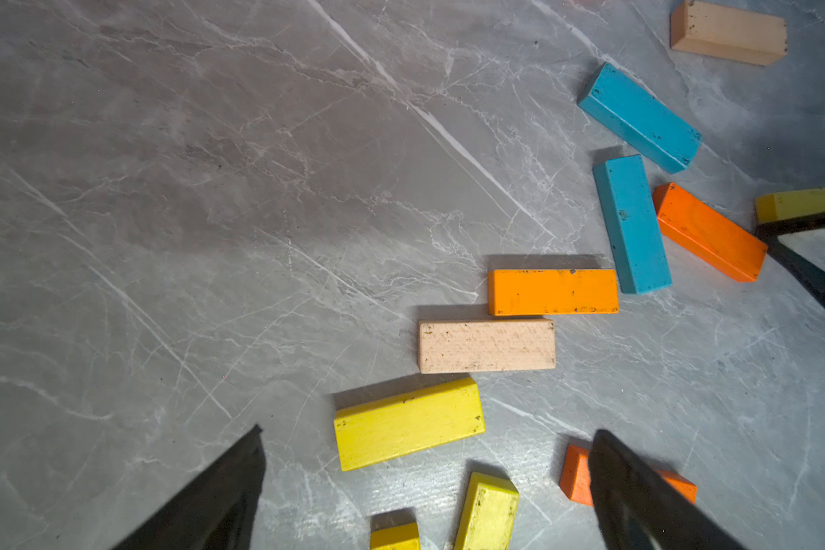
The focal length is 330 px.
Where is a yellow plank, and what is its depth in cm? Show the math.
Pixel: (395, 544)
Endpoints: (370, 543), (420, 543)
Apparent size = 420 - 370 = 50 px
Physical size ≈ 2.9 cm
Distance from the camera = focal length × physical size / apparent size = 330 × 2.9 / 50 = 19.1 cm
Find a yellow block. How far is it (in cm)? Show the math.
Pixel: (388, 428)
Endpoints: (337, 442), (480, 405)
Apparent size = √((480 - 337)² + (442 - 405)²) = 148 px
Physical size ≈ 8.7 cm
Distance from the camera = focal length × physical size / apparent size = 330 × 8.7 / 148 = 19.4 cm
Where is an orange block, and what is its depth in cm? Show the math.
Pixel: (694, 225)
Endpoints: (653, 198), (760, 269)
Apparent size = √((760 - 653)² + (269 - 198)²) = 128 px
Physical size ≈ 9.3 cm
Distance from the camera = focal length × physical size / apparent size = 330 × 9.3 / 128 = 24.0 cm
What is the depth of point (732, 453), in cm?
24.4
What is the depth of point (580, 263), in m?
0.24
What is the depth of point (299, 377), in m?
0.21
